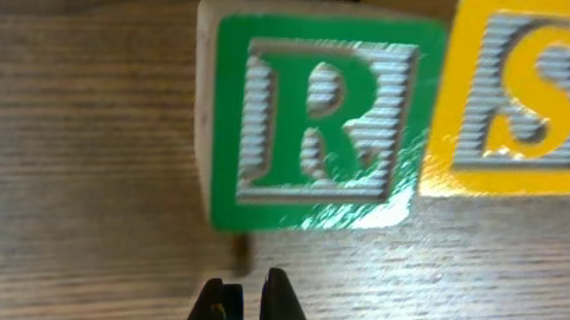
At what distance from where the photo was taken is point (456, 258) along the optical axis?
0.118m

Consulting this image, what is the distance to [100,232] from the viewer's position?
92 mm

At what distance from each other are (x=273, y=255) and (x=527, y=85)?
0.062 meters

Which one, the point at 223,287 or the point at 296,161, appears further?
the point at 223,287

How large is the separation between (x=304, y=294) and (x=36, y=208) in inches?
2.52

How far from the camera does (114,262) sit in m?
0.095

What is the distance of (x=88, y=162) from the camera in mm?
85

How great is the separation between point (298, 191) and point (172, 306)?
0.186ft

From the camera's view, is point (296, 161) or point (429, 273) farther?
point (429, 273)

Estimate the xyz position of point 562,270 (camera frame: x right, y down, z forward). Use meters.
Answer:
(0.073, 0.029, 0.128)

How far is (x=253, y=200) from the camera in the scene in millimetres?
63

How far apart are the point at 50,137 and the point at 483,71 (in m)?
0.074

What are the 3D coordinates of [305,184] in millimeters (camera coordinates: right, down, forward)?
(3, 3, 64)

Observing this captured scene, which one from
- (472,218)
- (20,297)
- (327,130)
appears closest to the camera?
(327,130)

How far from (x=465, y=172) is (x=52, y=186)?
0.244ft

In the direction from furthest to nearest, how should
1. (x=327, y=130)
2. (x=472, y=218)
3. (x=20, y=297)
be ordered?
1. (x=472, y=218)
2. (x=20, y=297)
3. (x=327, y=130)

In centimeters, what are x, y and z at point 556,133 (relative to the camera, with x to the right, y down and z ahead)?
(4.0, -0.4, 7.1)

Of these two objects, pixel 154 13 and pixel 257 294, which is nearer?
pixel 154 13

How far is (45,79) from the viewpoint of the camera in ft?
0.254

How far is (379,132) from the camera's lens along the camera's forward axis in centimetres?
6.3

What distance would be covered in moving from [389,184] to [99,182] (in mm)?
56

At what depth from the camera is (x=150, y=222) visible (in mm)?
94

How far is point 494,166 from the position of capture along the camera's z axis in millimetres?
70
